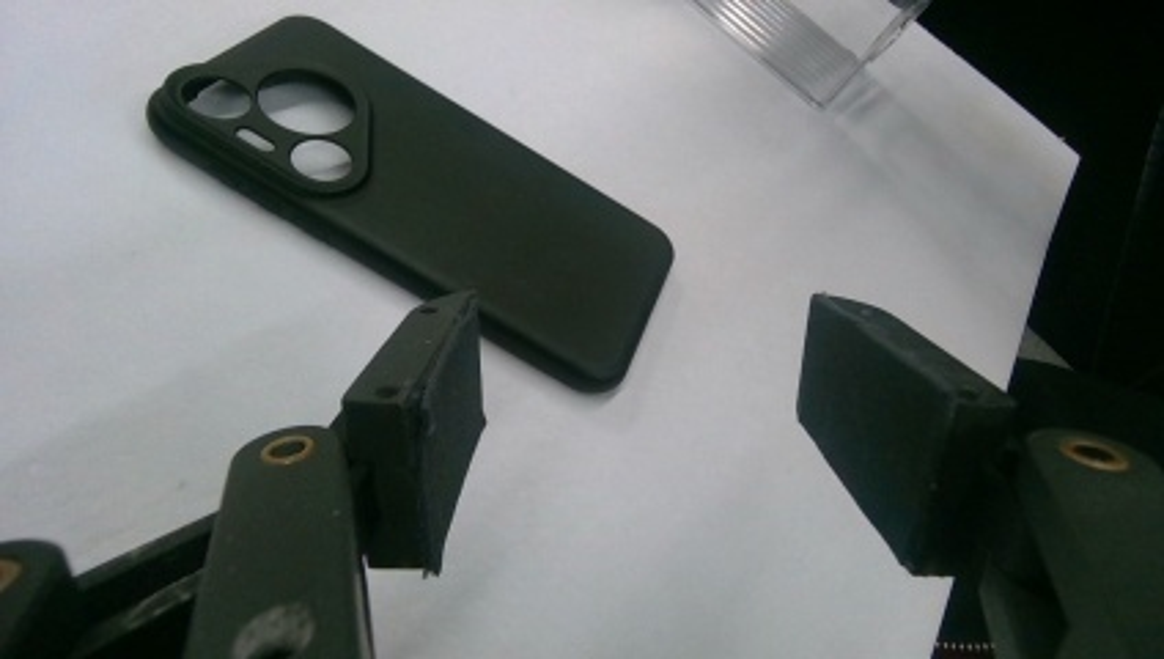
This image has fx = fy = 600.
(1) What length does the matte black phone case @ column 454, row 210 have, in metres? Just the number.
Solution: 0.161
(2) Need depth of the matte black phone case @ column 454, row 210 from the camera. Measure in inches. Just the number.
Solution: 7.6
